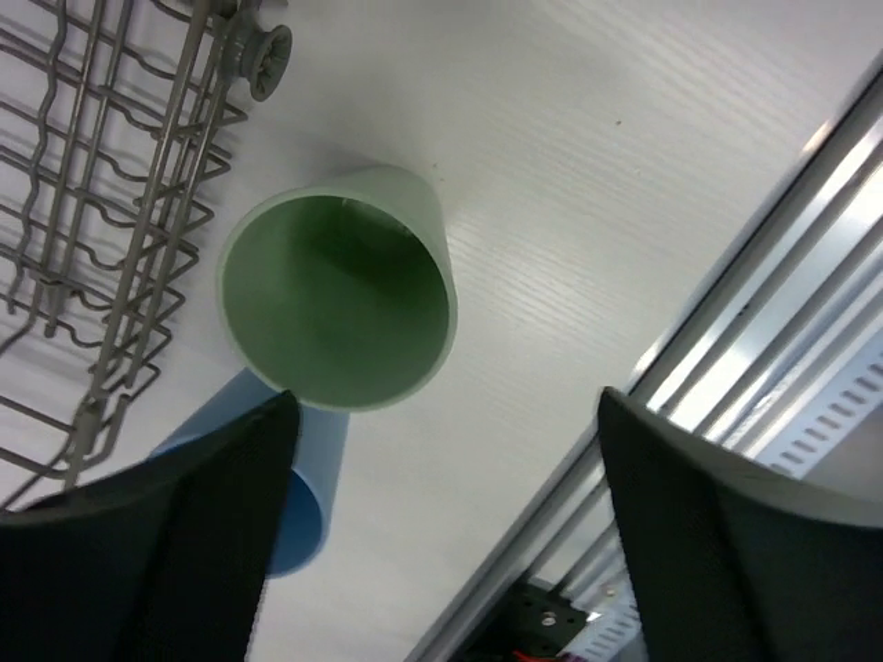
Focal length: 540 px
(1) Is the gap between the gripper fingertips and the dish rack at x=80, y=299 larger than 50 centimetres, measured in a straight line?
[A] No
[B] Yes
Solution: A
(2) To withdraw sideways from the green cup at x=338, y=299, should the gripper move to the left or to the right?
[A] left
[B] right
Solution: B
(3) Along the horizontal axis, is the gripper to the left of the blue cup at x=305, y=523?
[A] Yes
[B] No
Solution: B
